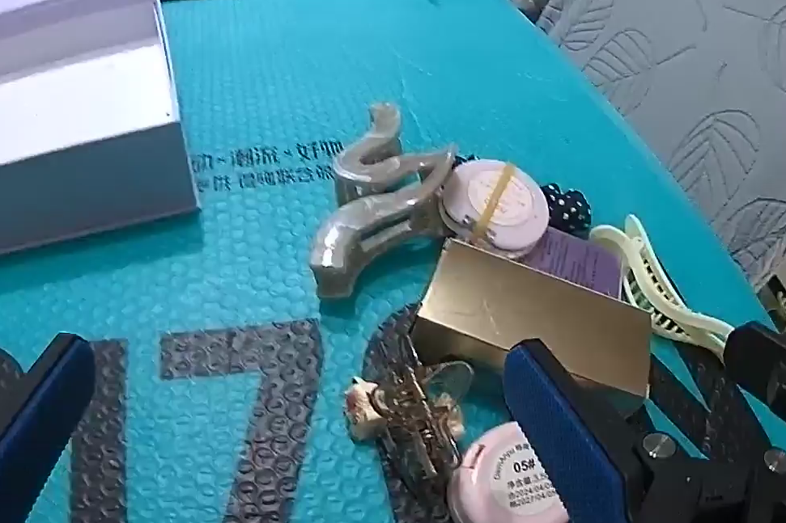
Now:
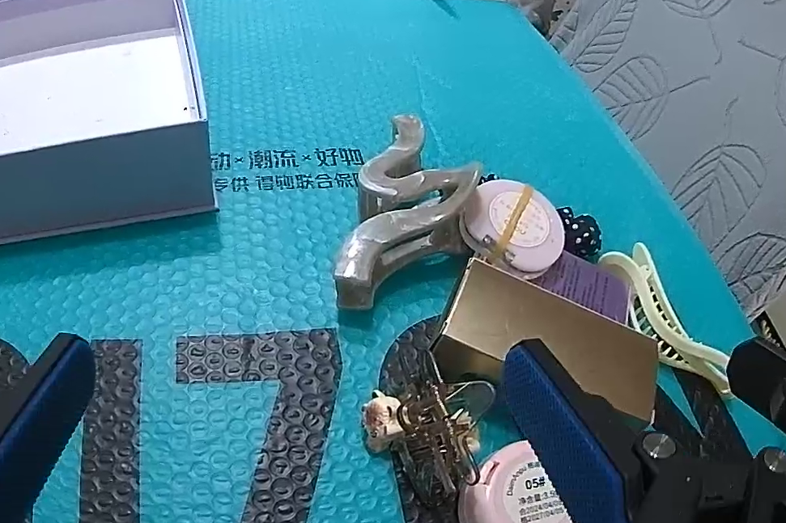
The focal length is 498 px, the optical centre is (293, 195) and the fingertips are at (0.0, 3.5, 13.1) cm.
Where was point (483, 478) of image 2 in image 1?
[468, 462]
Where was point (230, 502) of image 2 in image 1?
[214, 494]
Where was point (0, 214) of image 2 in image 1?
out of view
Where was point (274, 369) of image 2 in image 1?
[256, 360]
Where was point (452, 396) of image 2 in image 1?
[430, 378]
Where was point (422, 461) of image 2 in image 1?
[405, 447]
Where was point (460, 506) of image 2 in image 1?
[448, 493]
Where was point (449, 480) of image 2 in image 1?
[431, 464]
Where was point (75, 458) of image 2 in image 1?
[67, 456]
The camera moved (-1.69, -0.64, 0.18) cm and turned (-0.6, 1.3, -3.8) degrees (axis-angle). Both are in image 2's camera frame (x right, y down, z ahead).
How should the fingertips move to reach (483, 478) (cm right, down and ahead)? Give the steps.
In image 1: (468, 462)
Lens distortion: too large to triangulate
Depth by eye ≈ 14.8 cm
Right of the camera ≈ 6.8 cm
Down from the camera ≈ 10.2 cm
From the fingertips = (right, down, depth) − fingertips = (6.8, 10.2, 14.8) − (0.0, 3.5, 13.1) = (6.8, 6.7, 1.7) cm
Would closing now pinch that exact spot? no
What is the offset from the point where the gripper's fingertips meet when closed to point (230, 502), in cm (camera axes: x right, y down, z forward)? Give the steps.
In image 1: (214, 494)
Lens distortion: too large to triangulate
Depth by eye ≈ 15.8 cm
Right of the camera ≈ -2.3 cm
Down from the camera ≈ 11.4 cm
From the fingertips = (right, down, depth) − fingertips = (-2.3, 11.4, 15.8) − (0.0, 3.5, 13.1) = (-2.3, 7.9, 2.7) cm
Would closing now pinch that exact spot? no
